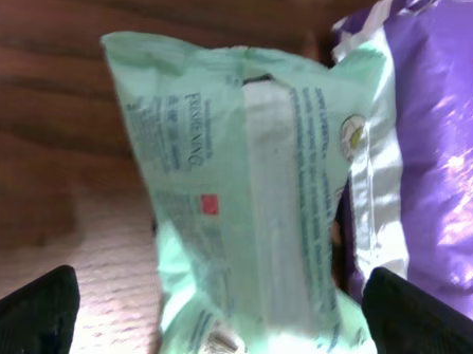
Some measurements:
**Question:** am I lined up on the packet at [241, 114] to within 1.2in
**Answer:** Nope

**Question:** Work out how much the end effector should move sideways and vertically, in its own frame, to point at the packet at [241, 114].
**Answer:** Right 0.2in; up 1.8in

